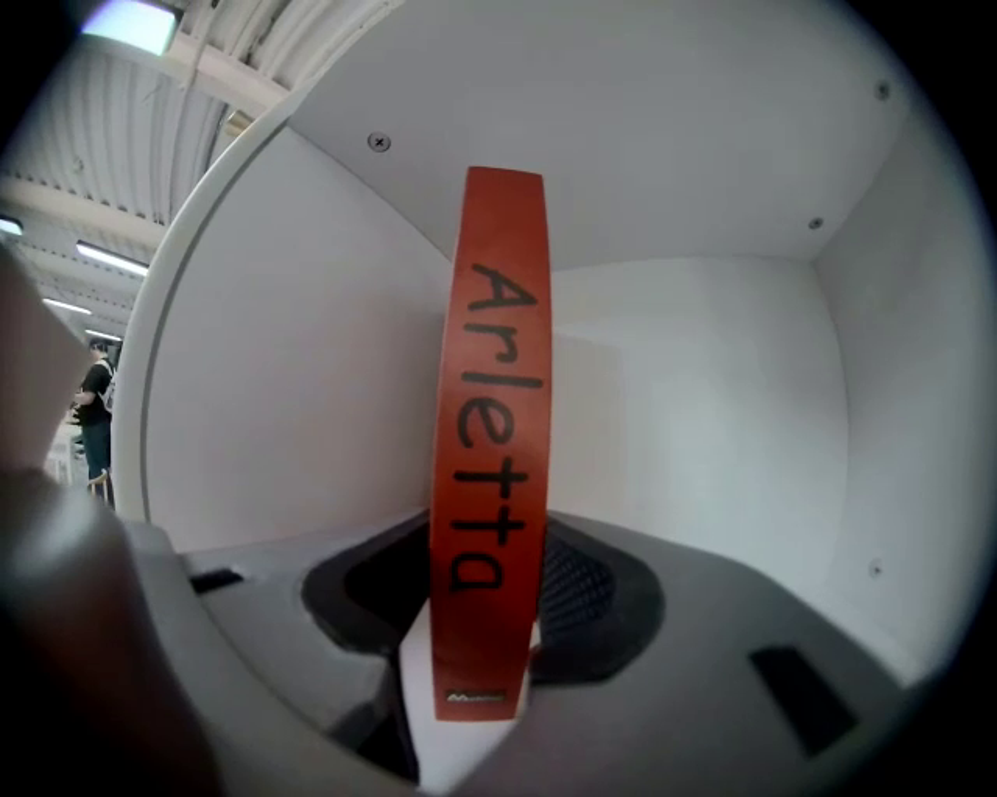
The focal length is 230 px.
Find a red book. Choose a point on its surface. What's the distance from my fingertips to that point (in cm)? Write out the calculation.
Where the fingertips would meet: at (477, 508), depth ≈ 10.7 cm
Red book: at (491, 438), depth ≈ 8.1 cm
Ahead = object depth − fingertip depth = 8.1 − 10.7 = -2.6 cm
Right of the fingertips ≈ 0.7 cm
Down from the fingertips ≈ -3.9 cm
Distance = √(ahead² + right² + down²) = √((-2.6)² + 0.7² + (-3.9)²) = 4.7 cm
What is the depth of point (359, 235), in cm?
12.0
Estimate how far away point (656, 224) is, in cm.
13.9
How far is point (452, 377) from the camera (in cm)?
8.2
